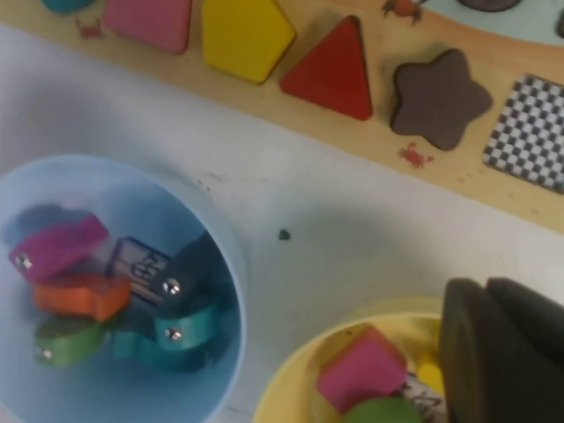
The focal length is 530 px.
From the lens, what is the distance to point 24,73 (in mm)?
244

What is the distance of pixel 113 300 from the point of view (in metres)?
0.23

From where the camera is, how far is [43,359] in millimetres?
213

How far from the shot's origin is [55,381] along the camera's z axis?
229 millimetres

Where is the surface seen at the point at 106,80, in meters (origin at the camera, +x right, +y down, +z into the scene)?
(-0.073, -0.059, 0.232)

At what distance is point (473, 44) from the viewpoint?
186mm

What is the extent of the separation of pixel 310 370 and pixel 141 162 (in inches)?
4.57

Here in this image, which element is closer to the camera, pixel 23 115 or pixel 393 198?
pixel 393 198

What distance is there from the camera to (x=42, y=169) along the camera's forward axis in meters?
0.21

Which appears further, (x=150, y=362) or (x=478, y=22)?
(x=150, y=362)

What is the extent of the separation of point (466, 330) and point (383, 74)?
126 mm

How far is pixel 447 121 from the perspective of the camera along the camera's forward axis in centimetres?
19.0

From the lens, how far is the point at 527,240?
200 millimetres

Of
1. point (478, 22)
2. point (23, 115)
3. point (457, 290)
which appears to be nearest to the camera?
point (457, 290)

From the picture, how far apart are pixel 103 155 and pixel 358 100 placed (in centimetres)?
11.8

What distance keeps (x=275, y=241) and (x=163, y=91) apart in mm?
79

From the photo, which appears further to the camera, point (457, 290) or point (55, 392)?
point (55, 392)

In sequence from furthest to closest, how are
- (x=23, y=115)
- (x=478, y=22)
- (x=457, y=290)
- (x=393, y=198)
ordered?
(x=23, y=115), (x=393, y=198), (x=478, y=22), (x=457, y=290)

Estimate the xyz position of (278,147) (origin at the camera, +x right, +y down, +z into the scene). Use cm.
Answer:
(0.1, -2.9, 21.7)

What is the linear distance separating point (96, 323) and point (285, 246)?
8.6 cm

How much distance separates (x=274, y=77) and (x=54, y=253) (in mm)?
112

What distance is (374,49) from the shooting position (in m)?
0.20

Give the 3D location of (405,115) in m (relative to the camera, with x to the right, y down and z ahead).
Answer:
(0.047, -0.037, 0.193)
